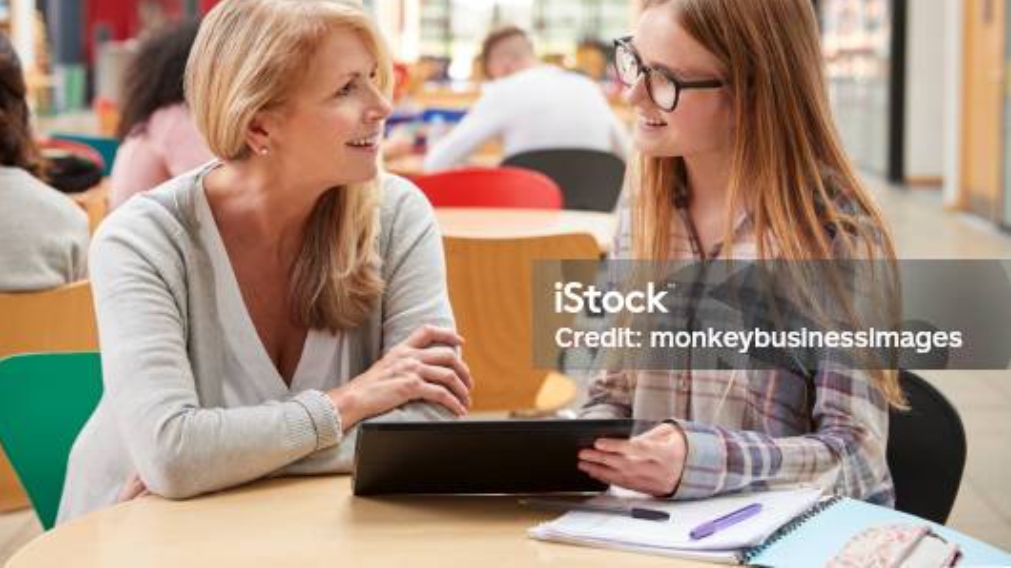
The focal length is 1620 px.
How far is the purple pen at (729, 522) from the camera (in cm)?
159.1
